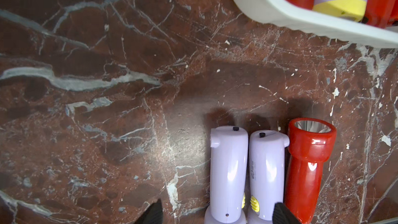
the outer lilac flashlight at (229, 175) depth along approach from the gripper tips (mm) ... 55
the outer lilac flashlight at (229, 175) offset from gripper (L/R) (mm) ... 11 to the right
